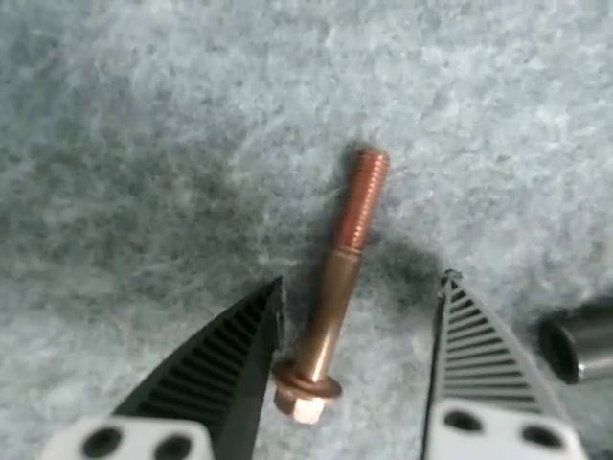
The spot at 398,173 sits 12 centimeters from the camera.
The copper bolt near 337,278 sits 11 centimeters from the camera.
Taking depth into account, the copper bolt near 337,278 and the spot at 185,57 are 7 centimeters apart.
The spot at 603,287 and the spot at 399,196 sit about 6 centimeters from each other.
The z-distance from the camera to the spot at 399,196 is 12 centimeters.
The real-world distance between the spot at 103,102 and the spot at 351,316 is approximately 9 centimeters.
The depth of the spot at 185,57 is 11 centimeters.
